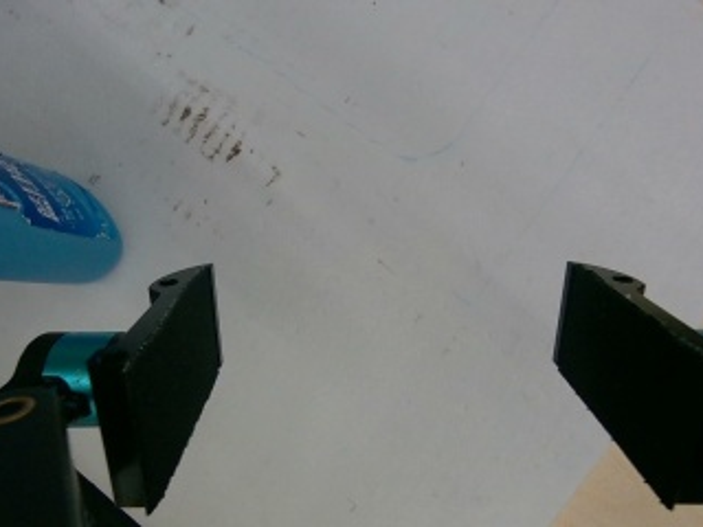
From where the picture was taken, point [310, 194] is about 326mm away.
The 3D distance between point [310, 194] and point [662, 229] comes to 232mm.
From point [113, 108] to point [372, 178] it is 193mm.
